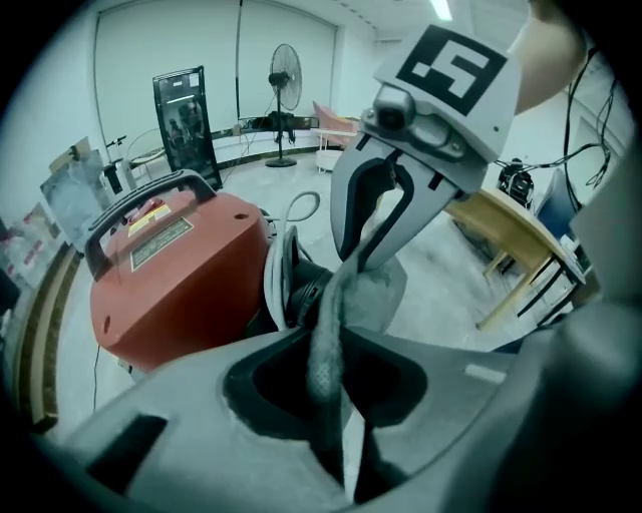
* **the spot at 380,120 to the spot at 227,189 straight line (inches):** 59.1
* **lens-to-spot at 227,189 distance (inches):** 46.9
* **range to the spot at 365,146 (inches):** 4.3
